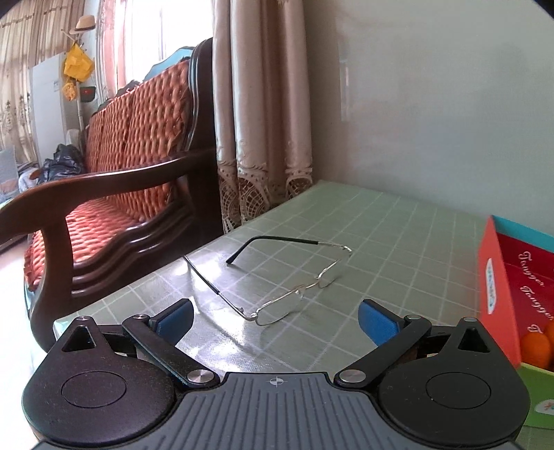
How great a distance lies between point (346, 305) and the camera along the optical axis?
0.213 metres

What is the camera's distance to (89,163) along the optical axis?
53.30 inches

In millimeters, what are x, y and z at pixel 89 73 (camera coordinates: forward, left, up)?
(1330, 1486, 1309)

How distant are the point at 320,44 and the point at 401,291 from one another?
53.4 cm

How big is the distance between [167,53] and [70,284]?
109.6cm

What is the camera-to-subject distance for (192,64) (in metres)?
0.536

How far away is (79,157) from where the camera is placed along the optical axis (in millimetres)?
1401

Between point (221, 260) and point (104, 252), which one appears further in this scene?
point (104, 252)

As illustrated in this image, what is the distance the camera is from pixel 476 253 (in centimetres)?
26.6

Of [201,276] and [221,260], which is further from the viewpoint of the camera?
[221,260]

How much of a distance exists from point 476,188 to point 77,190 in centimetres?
74.6

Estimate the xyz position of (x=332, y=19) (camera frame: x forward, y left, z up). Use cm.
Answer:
(40.3, -12.2, 47.9)

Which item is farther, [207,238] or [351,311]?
[207,238]

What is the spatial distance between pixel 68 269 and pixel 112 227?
38.4 centimetres

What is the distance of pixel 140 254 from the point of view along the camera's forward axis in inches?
21.62

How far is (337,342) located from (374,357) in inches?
4.67

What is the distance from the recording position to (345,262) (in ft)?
0.884

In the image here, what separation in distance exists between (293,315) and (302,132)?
0.419 metres

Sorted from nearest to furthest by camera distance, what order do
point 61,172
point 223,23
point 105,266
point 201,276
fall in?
point 201,276 < point 223,23 < point 105,266 < point 61,172

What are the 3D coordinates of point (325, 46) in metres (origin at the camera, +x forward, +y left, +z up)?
(0.447, -0.107, 0.421)

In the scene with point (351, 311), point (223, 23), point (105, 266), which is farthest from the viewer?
point (105, 266)

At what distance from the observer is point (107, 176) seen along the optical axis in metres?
0.409

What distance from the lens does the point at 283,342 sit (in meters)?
0.180
